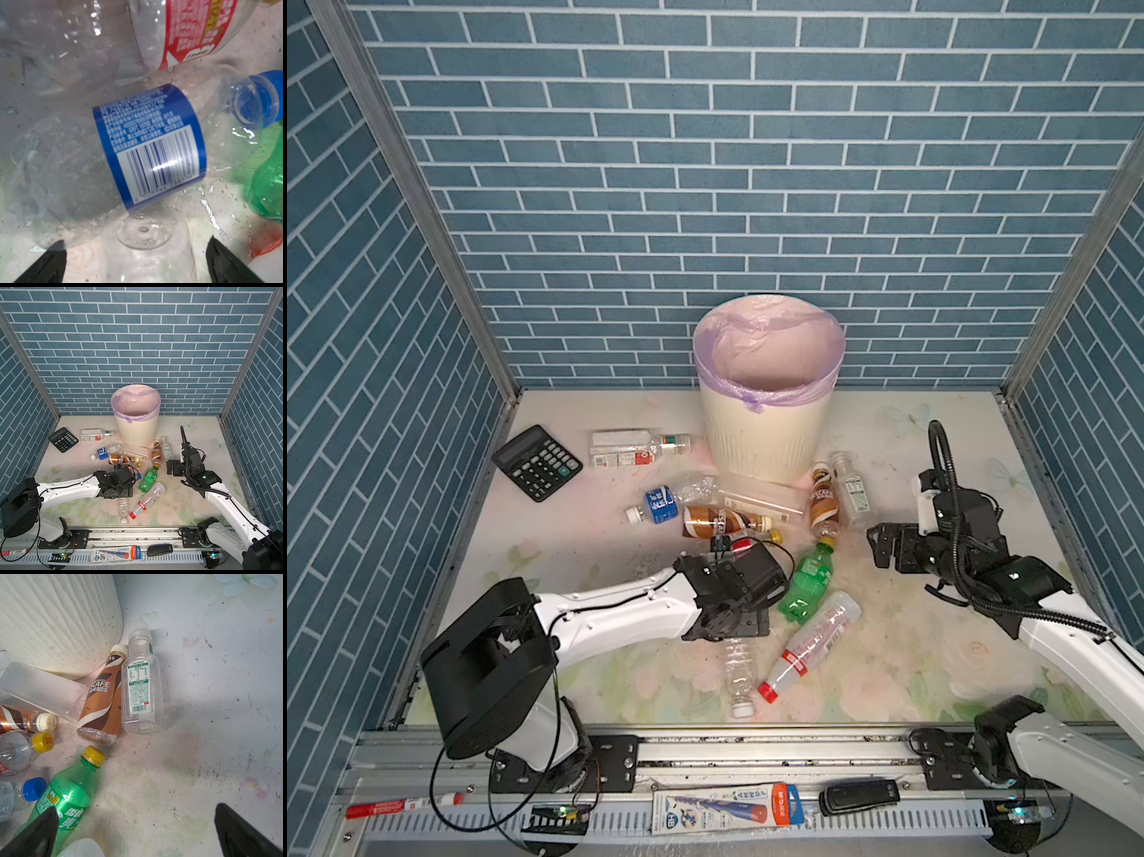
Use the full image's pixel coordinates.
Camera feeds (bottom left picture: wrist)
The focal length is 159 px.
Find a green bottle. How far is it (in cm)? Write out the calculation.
Position in the image: (66, 799)
Edges: (49, 784), (86, 808)
Size in the image = √((86 - 49)² + (808 - 784)²) = 44 px
Real size ≈ 5.7 cm
Depth = focal length × real size / size in the image = 159 × 5.7 / 44 = 20.6 cm
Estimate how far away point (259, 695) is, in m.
0.236
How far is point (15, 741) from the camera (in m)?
0.251
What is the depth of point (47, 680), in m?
0.265
